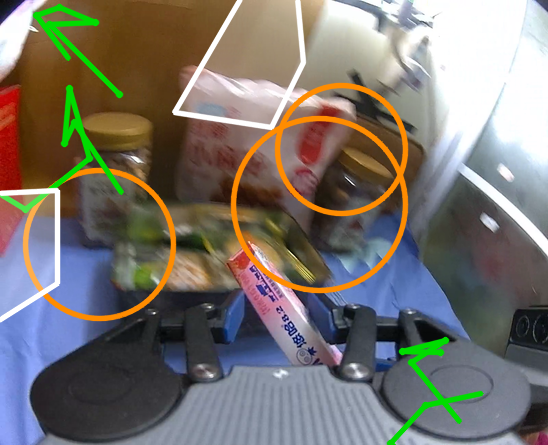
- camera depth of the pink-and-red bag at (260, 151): 11.7 inches
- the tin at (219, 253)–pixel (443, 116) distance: 22.6 inches
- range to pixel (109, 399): 1.6 inches
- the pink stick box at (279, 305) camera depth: 5.3 inches
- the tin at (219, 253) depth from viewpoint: 10.6 inches
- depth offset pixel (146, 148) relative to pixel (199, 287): 2.7 inches
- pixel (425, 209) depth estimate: 21.6 inches
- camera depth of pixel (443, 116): 18.3 inches
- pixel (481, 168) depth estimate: 16.6 inches
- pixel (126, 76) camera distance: 9.0 inches
